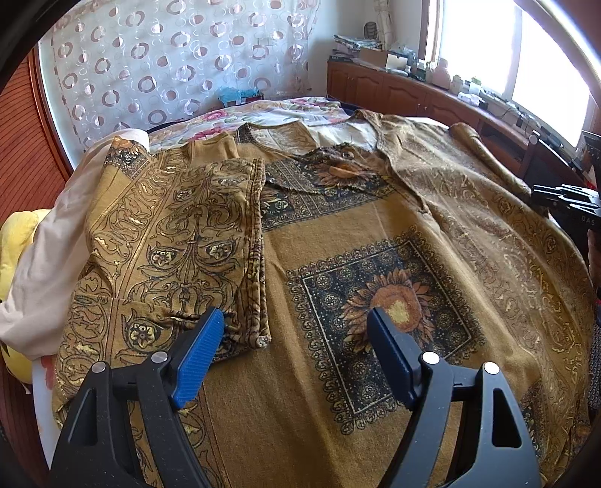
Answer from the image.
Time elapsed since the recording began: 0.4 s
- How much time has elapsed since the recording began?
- The time elapsed since the recording began is 0.4 s.
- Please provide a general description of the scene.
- A brown fabric item with ornate dark and gold patterns is spread out in an indoor room, with a folded patterned section lying on its left side. Two dark gripper fingers extend into the foreground. Wooden cabinets topped with assorted items stand beneath a bright window in the background.
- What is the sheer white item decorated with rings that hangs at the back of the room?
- It is a curtain.
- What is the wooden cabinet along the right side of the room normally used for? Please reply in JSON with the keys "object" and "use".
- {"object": "wooden cabinet", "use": "storing household items"}
- Compute the depth of the garment near (338, 431) in camera coordinates. I need it in centimeters.
- The camera is 8.2 cm from the garment near (338, 431).
